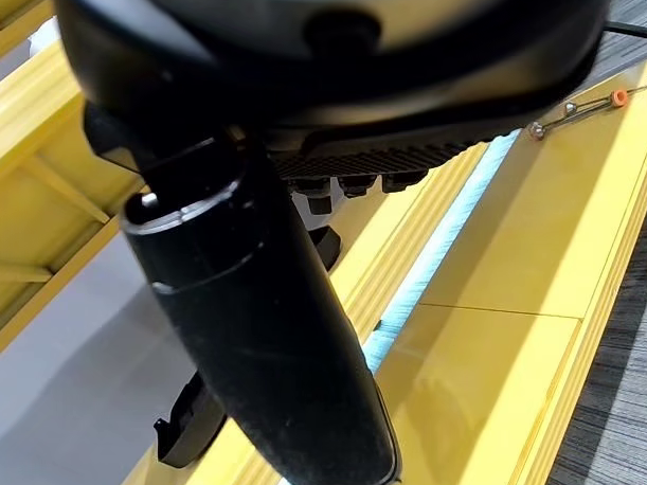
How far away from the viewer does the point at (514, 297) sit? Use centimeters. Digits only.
70.0
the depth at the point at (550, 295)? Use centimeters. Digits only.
63.6
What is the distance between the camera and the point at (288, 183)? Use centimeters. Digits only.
9.9
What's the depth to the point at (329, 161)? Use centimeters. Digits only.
7.6
